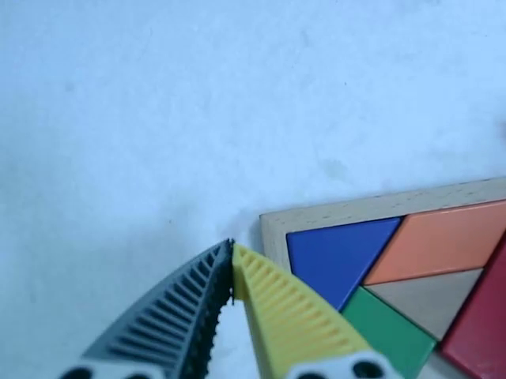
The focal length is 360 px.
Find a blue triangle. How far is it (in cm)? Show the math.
Location: (330, 258)
Endpoints: (343, 225), (353, 291)
Span in the image = sqrt((353 - 343)**2 + (291 - 225)**2) = 67 px
True span ~ 2.6 cm
Distance from the camera = focal length * true span / span in the image = 360 * 2.6 / 67 = 14.0 cm
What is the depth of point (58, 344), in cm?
14.7
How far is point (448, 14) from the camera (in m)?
0.182
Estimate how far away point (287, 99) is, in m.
0.172
